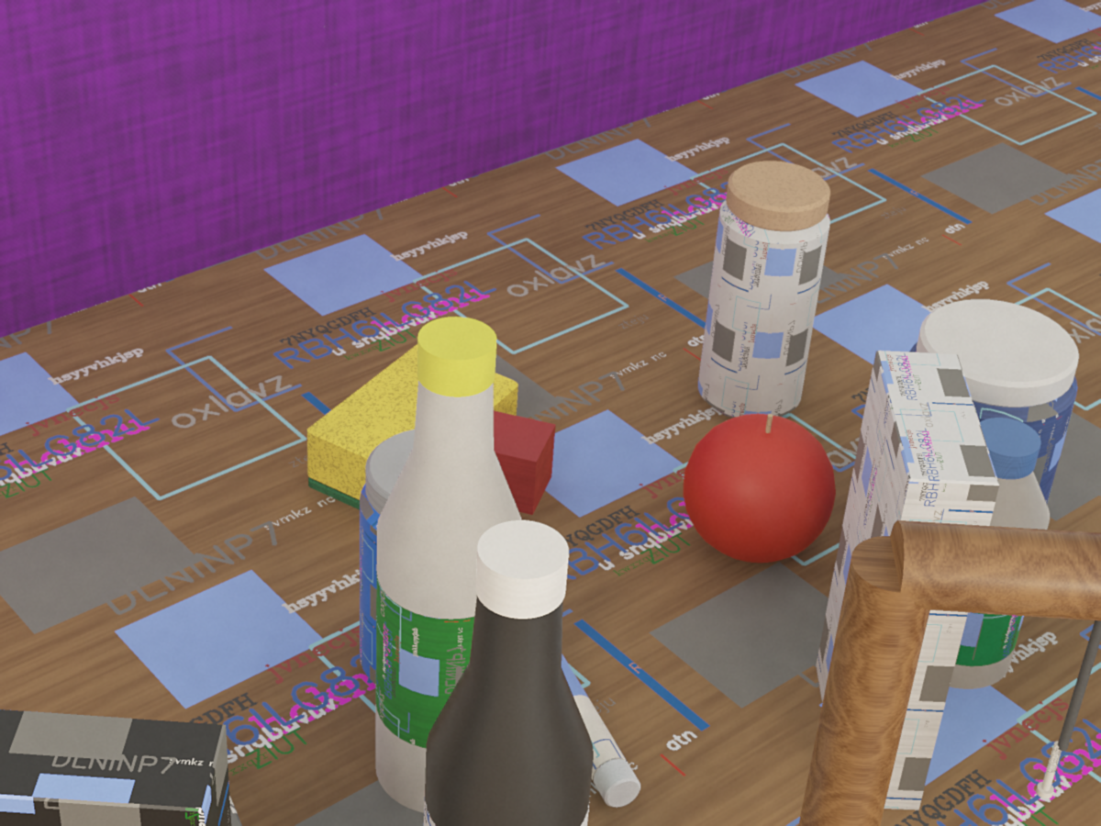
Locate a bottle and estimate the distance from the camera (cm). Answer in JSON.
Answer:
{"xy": [435, 547], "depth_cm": 74.7}

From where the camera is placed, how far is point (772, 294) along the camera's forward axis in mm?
1029

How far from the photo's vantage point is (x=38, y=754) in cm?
59.9

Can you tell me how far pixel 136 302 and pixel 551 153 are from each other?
1.103 ft

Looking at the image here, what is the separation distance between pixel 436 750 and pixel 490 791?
27 millimetres

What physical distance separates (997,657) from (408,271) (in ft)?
1.541

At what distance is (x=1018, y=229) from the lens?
1.288m

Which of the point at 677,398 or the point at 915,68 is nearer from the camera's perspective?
the point at 677,398

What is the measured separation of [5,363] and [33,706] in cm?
28.5

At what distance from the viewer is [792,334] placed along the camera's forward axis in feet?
3.440

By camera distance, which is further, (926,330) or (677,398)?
(677,398)

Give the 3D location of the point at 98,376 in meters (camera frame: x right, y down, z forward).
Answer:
(-0.259, -0.021, 1.085)

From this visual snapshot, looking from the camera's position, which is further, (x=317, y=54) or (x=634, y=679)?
(x=317, y=54)

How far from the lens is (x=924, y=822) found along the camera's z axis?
0.843 m

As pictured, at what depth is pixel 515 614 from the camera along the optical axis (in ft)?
2.025

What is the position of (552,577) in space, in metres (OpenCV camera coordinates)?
(0.001, 0.053, 0.613)

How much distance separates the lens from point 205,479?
1.013 meters

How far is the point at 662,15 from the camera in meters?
1.351
